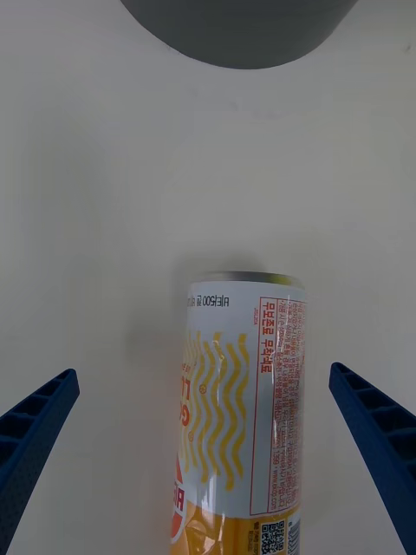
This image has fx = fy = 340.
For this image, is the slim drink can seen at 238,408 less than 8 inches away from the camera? yes
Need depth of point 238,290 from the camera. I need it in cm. Approximately 12.9 centimetres.
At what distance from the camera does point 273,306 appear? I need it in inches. It's about 5.1 inches away.
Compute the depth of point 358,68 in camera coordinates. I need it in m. Its depth is about 0.213 metres.
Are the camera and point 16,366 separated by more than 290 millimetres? no
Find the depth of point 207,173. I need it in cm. Roughly 18.6 centimetres from the viewpoint.
